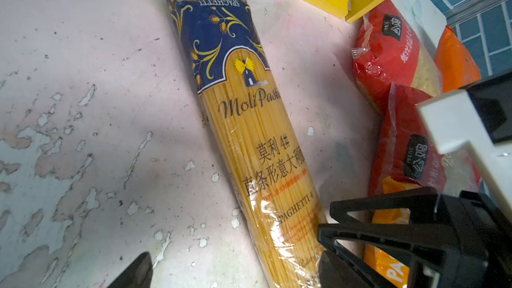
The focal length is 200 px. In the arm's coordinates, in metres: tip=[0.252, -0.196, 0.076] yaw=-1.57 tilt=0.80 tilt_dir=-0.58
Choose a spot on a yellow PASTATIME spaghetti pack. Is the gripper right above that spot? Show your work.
Yellow PASTATIME spaghetti pack: pixel (240, 98)
Spot straight below the gripper: (188, 231)
Gap right in the picture ≈ 0.023 m
Gap up in the picture ≈ 0.090 m
Picture right, in the arm's axes = (cos(yaw), sin(yaw)) = (cos(-1.57), sin(-1.57)) = (0.001, -1.000)
Picture up, in the arm's axes = (-sin(yaw), cos(yaw)) = (1.000, 0.001)
Move = gap right × picture right + gap up × picture up = 0.023 × (0.001, -1.000) + 0.090 × (1.000, 0.001) = (0.090, -0.023) m
Goal = tip + move = (0.252, -0.196) + (0.090, -0.023) = (0.342, -0.219) m
Length of the move = √(0.090² + (-0.023)²) = 0.093 m
Lined up (within 0.02 m)? 0.093 ≥ 0.02, so no
